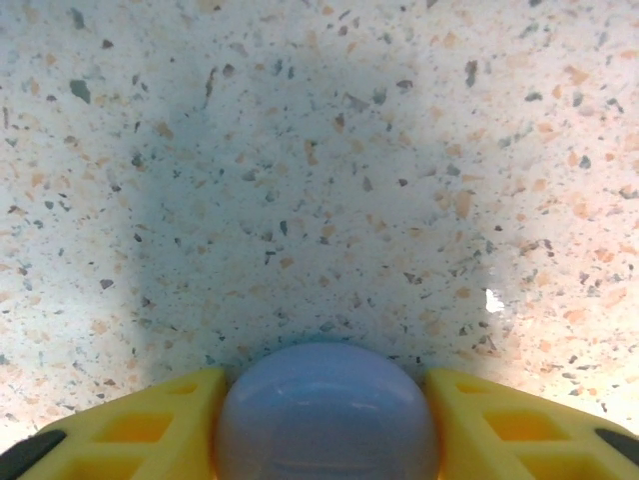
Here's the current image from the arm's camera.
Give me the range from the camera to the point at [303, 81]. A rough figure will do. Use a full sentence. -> From the viewpoint of this photo, the point at [303, 81] is 7 centimetres away.
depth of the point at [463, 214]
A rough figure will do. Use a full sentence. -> The camera sees the point at [463, 214] at a depth of 8 centimetres.
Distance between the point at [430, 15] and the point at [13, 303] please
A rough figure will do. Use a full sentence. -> A straight line from the point at [430, 15] to the point at [13, 303] would be 11 centimetres long.
